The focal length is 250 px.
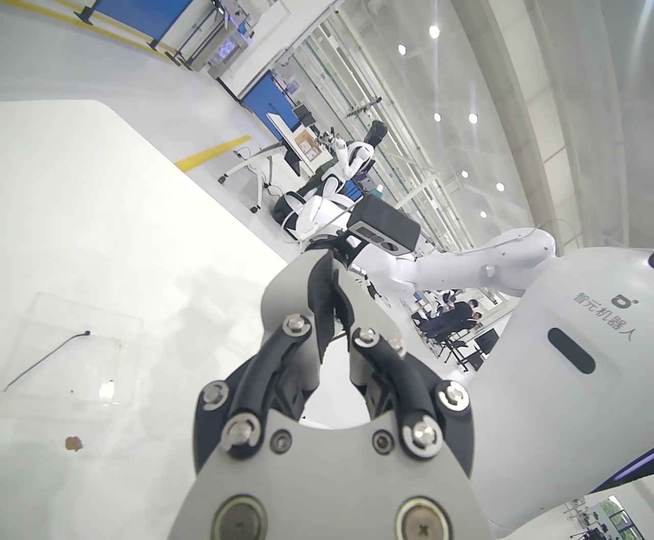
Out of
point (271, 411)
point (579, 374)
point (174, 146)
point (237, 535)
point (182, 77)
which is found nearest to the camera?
point (237, 535)

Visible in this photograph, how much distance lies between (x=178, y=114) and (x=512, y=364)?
3.42 metres

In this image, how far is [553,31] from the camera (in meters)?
2.63

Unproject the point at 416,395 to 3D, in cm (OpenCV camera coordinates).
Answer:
(2.4, 3.5, 6.7)

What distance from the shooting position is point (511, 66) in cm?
322.9

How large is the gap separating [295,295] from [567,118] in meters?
5.42

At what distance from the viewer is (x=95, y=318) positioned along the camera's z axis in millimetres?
257

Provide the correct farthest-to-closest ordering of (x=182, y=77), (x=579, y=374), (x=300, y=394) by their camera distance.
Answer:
(x=182, y=77), (x=579, y=374), (x=300, y=394)

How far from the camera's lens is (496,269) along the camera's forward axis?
1.600 feet

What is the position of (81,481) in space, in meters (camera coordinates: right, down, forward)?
(-0.203, 0.171, 0.173)

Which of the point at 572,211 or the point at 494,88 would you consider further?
the point at 572,211

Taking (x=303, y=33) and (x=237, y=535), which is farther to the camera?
(x=303, y=33)

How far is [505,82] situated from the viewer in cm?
366.5

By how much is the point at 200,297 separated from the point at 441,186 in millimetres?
6532

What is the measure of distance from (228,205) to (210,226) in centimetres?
187.8

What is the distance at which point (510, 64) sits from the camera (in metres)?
3.21

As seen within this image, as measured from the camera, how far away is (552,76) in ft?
10.32

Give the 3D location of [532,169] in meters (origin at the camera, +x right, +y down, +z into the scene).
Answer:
(3.767, -1.911, 4.399)

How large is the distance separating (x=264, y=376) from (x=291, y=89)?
6.12 m

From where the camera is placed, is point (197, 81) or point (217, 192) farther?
point (197, 81)

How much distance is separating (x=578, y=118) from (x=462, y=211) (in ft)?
9.36

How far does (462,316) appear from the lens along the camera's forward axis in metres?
4.44

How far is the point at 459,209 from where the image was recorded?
592.4 cm
